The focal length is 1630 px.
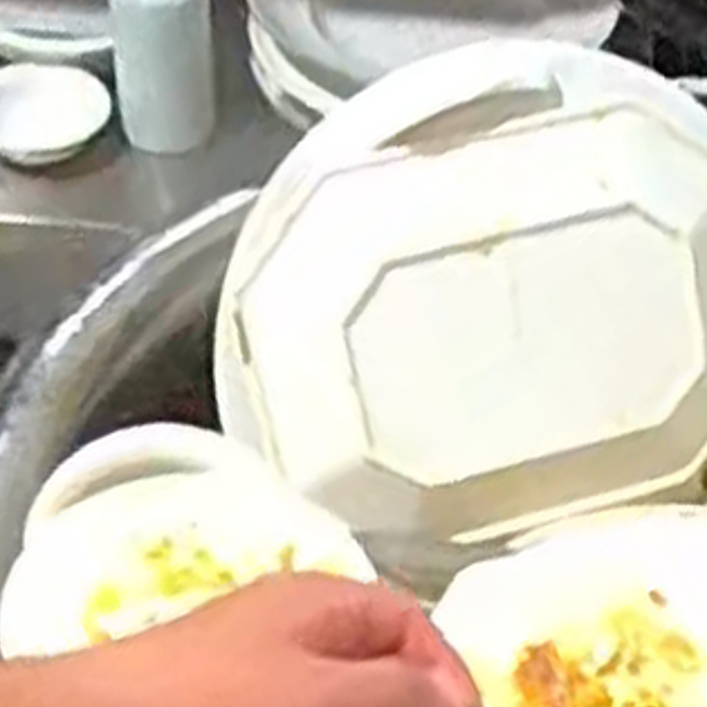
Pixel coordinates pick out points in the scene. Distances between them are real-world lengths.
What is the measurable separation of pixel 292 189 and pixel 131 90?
629mm

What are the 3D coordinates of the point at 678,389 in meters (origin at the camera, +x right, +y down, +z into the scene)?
(0.159, 0.017, 0.788)

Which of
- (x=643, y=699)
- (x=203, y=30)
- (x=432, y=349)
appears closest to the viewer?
(x=643, y=699)

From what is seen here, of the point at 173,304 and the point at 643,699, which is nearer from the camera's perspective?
the point at 643,699

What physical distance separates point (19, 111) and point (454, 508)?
775 mm

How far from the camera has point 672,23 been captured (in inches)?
57.34

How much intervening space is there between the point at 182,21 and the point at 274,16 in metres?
0.072

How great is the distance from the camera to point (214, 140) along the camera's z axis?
1385 mm

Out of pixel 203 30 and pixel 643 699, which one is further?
pixel 203 30

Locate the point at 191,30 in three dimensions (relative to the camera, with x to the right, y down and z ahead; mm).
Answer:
(-127, -255, 1331)

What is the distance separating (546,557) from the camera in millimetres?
737

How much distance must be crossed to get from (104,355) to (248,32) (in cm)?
62.9

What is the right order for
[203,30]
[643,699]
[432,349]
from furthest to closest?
[203,30] > [432,349] > [643,699]

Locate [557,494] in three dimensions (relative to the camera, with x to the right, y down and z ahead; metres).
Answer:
(0.101, 0.070, 0.804)

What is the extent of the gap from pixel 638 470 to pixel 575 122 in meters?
0.176

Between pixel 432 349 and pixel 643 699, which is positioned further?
pixel 432 349

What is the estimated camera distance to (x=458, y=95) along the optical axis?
2.467 feet

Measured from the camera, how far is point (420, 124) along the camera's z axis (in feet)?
2.463

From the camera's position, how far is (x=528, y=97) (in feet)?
2.494

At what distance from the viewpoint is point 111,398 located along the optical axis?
776 millimetres

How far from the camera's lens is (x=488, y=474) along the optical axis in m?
0.783

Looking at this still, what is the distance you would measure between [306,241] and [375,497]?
0.409ft

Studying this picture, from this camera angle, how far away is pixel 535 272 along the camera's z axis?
759mm
